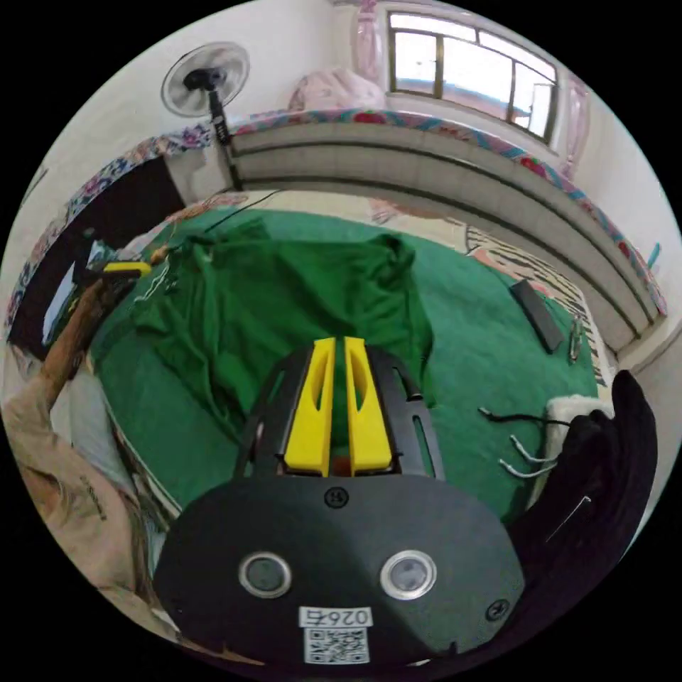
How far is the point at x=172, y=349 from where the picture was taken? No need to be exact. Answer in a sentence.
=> In camera coordinates, the point at x=172, y=349 has a depth of 35 cm.
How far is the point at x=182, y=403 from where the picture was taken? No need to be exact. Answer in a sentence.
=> In camera coordinates, the point at x=182, y=403 has a depth of 30 cm.
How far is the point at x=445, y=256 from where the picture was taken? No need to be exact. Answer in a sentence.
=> In camera coordinates, the point at x=445, y=256 has a depth of 45 cm.
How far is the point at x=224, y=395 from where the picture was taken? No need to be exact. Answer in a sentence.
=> In camera coordinates, the point at x=224, y=395 has a depth of 31 cm.
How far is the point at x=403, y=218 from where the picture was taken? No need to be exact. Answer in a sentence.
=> In camera coordinates, the point at x=403, y=218 has a depth of 58 cm.
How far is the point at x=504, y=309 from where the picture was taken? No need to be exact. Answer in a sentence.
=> In camera coordinates, the point at x=504, y=309 has a depth of 38 cm.
